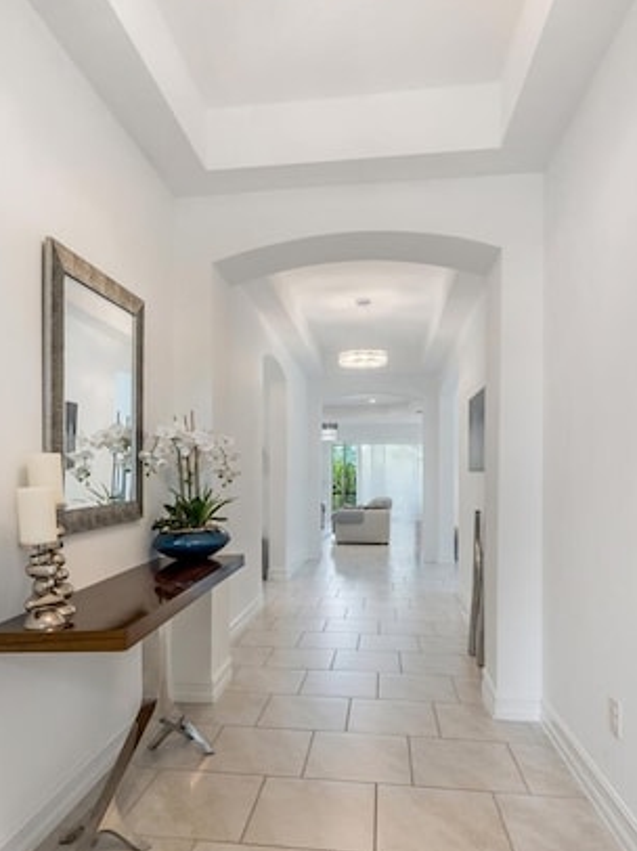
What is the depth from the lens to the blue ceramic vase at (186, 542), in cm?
295.5
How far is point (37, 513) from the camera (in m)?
1.834
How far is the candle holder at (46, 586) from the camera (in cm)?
189.8
